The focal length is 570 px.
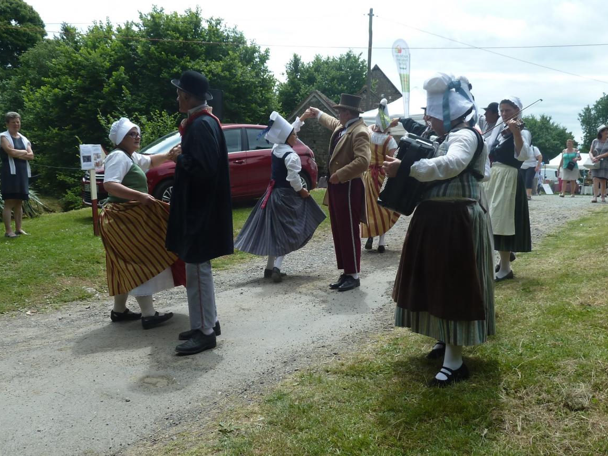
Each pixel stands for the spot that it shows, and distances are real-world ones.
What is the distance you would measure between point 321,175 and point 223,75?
312 inches

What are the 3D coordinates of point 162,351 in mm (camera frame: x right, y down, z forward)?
(-1114, 973, 4452)

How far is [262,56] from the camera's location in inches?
1204

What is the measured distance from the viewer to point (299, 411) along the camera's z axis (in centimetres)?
332

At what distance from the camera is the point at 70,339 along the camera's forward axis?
4.89 m

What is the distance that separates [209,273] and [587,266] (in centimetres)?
408

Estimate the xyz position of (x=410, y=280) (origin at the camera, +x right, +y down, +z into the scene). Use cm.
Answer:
(68, 33, 361)

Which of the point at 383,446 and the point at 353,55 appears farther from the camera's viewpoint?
the point at 353,55

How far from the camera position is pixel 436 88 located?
3552 millimetres

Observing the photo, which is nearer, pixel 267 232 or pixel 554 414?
pixel 554 414

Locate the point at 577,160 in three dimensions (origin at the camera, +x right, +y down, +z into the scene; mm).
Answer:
(8027, -1983, 16705)

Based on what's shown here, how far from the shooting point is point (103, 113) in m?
25.6

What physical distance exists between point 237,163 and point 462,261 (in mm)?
8066

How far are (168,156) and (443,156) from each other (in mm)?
2757

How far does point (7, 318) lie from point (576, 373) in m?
5.36

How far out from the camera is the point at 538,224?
10.4 meters

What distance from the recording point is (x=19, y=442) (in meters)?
3.12

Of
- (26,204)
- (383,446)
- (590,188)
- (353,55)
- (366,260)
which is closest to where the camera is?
(383,446)

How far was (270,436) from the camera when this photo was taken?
3.05 m

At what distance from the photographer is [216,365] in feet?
13.8

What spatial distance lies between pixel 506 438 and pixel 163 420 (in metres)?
1.93

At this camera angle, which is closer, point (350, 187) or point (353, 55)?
point (350, 187)

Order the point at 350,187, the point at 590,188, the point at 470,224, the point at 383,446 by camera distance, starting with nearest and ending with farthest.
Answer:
the point at 383,446
the point at 470,224
the point at 350,187
the point at 590,188
